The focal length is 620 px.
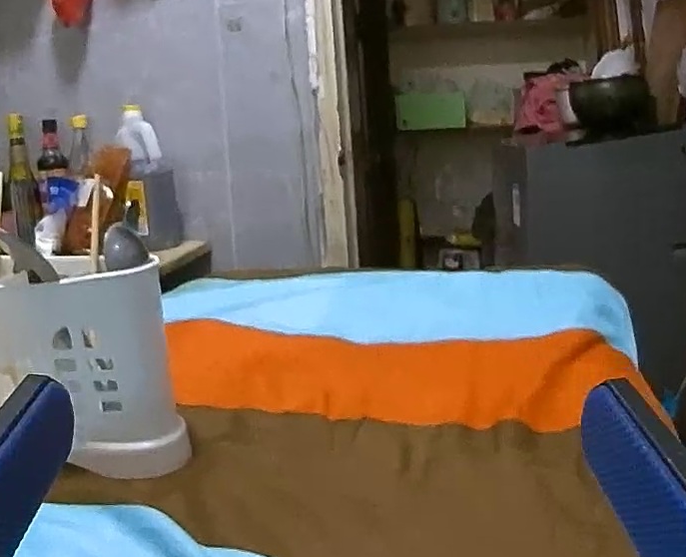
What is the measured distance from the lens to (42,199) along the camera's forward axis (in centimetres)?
103.1

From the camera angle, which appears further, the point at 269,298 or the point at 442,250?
the point at 442,250

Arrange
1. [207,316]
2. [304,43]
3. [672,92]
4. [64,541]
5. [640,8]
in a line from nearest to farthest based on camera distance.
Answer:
1. [64,541]
2. [207,316]
3. [304,43]
4. [672,92]
5. [640,8]

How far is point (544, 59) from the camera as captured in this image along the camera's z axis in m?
2.097

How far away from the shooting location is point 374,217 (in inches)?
71.13

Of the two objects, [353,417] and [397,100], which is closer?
[353,417]

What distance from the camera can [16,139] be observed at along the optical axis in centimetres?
105.2

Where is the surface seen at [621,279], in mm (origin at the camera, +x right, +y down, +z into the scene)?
(645, 17, 1325)

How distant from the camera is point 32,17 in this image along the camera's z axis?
3.437ft

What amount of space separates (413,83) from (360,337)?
184.3cm

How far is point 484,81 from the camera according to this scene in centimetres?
216.6

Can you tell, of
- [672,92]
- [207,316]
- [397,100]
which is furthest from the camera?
[397,100]

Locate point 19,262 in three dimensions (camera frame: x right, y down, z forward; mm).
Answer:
(-195, -6, 336)

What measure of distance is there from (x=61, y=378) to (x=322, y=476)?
165 millimetres

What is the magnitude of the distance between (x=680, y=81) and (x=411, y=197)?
1.155m

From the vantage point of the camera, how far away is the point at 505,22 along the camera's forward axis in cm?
205.8

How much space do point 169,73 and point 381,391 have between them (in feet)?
2.638

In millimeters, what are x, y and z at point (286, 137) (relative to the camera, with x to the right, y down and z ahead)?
(-97, -239, 1024)

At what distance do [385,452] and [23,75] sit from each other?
110.9 cm

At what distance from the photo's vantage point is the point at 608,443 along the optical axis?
105 millimetres

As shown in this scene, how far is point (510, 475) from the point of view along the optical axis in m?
0.326

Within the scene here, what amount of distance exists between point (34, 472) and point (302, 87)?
3.187 ft

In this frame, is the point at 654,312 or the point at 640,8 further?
the point at 640,8
